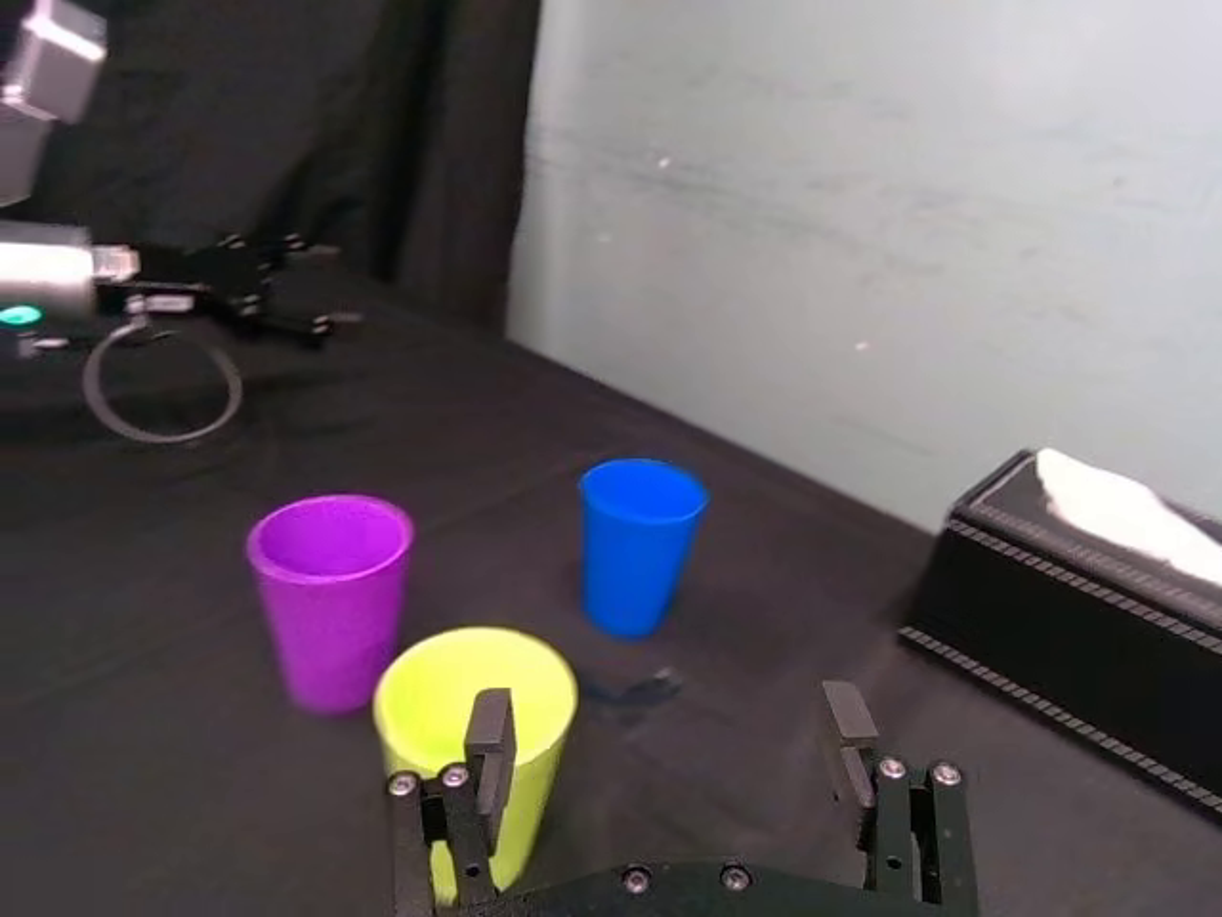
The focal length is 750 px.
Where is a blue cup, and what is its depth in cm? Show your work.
Position in the image: (642, 495)
Endpoints: (595, 621), (656, 460)
Size in pixels = sqrt((656 - 595)^2 + (621 - 460)^2) = 172 px
True size: about 9.3 cm
Depth = focal length * true size / size in pixels = 750 * 9.3 / 172 = 40.6 cm
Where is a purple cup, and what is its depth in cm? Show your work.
Position in the image: (329, 554)
Endpoints: (330, 495), (330, 711)
Size in pixels = 711 - 495 = 216 px
True size: about 9.6 cm
Depth = focal length * true size / size in pixels = 750 * 9.6 / 216 = 33.3 cm
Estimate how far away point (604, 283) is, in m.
1.052
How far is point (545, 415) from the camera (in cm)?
64.8
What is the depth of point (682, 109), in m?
0.900
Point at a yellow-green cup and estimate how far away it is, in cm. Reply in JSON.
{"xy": [430, 686], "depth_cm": 26.5}
